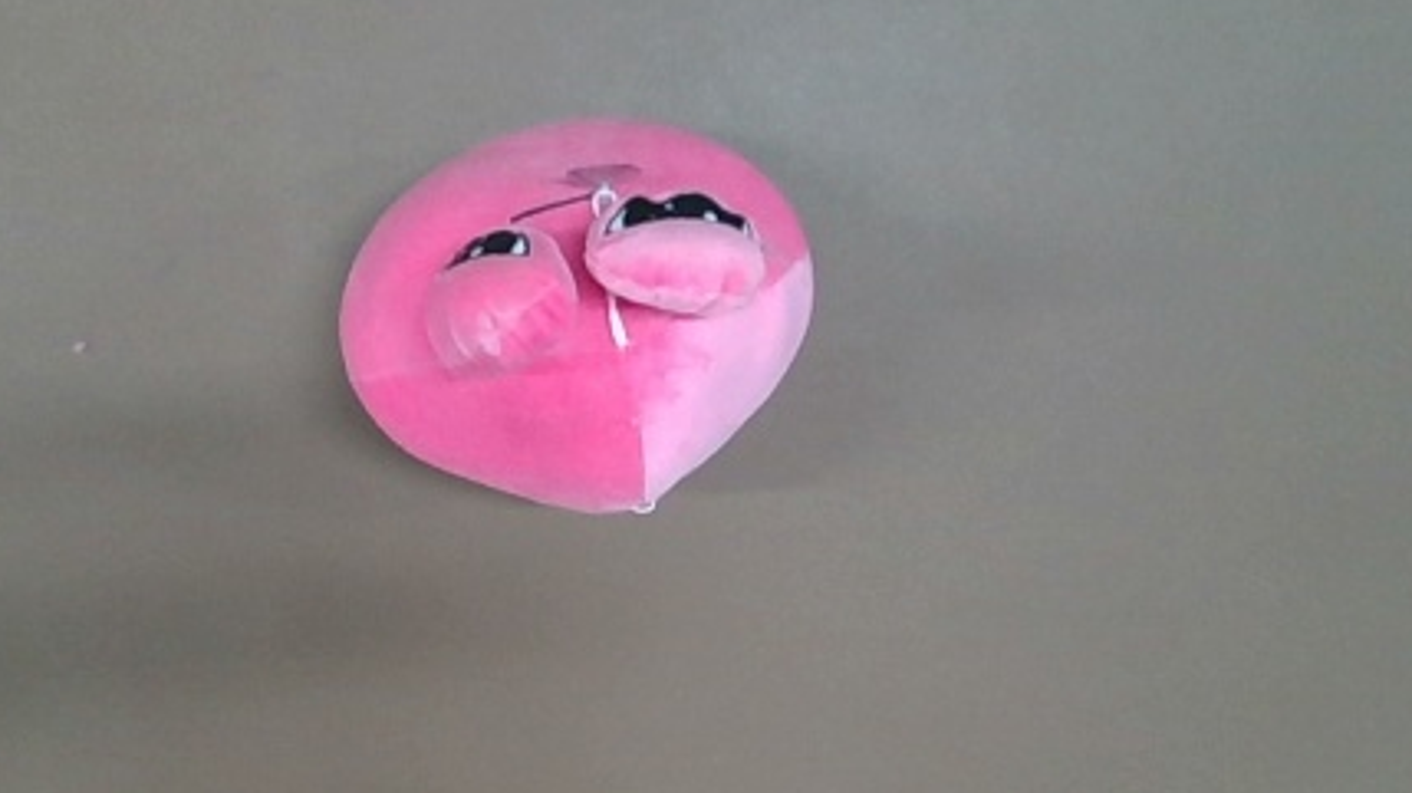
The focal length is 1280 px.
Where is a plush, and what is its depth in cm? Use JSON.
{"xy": [580, 301], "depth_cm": 42.6}
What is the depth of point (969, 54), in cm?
55.8
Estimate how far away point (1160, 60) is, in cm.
55.7
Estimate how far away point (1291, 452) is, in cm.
58.7
